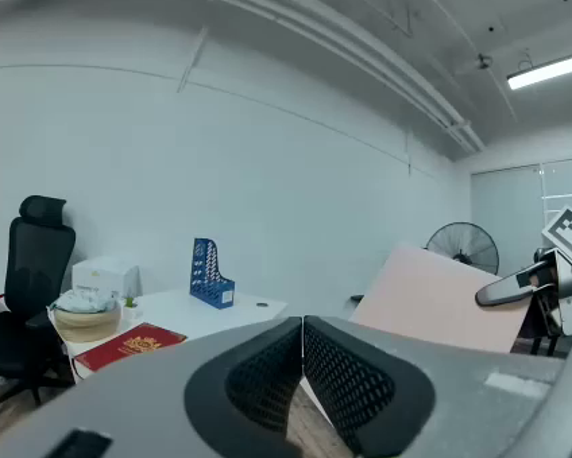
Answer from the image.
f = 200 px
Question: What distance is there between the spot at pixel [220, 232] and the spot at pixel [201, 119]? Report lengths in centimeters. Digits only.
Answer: 84.8

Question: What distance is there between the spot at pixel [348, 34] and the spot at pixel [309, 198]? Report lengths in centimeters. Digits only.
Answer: 150.3

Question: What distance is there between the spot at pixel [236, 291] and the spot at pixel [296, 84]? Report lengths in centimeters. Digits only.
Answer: 188.5

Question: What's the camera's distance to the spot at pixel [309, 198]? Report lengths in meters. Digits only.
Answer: 1.697

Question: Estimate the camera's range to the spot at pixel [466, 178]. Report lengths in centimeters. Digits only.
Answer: 255.8

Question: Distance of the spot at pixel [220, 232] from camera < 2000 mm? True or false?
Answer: True

